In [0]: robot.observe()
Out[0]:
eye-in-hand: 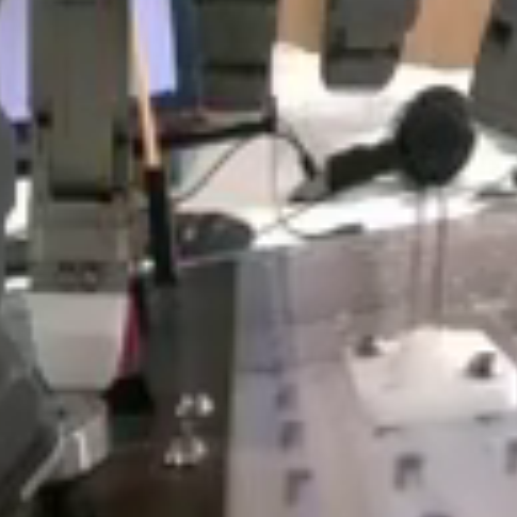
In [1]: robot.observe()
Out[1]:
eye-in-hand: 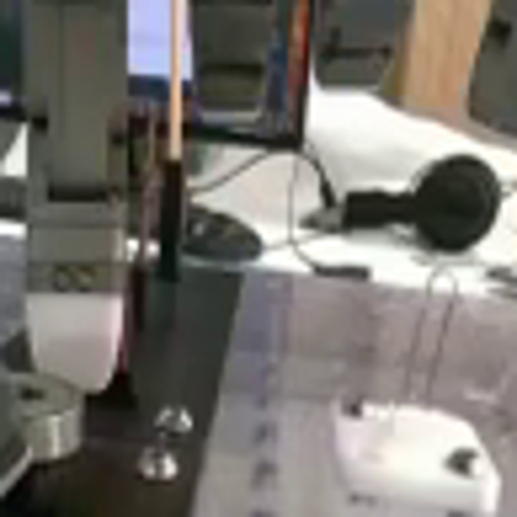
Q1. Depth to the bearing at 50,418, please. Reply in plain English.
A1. Approximately 133 millimeters.

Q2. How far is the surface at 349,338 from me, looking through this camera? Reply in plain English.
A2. About 302 millimeters.

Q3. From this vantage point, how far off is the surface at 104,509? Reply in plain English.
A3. Looks like 141 millimeters.

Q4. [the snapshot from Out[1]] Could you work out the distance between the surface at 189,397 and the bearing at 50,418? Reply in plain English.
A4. 70 millimeters

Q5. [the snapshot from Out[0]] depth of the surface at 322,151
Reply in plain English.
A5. Maybe 1089 millimeters.

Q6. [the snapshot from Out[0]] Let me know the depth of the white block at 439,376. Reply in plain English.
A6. I'd say 188 millimeters.

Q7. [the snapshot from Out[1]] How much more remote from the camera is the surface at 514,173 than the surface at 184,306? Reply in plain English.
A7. That's about 812 millimeters.

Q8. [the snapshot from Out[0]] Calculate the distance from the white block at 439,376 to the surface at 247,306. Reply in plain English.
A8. Looks like 122 millimeters.

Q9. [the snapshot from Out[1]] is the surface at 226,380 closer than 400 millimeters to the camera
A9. yes

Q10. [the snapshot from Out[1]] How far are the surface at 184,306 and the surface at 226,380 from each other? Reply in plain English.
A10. They're about 55 millimeters apart.

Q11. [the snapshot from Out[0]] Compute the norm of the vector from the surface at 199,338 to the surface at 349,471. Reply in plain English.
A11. About 92 millimeters, straight-line.

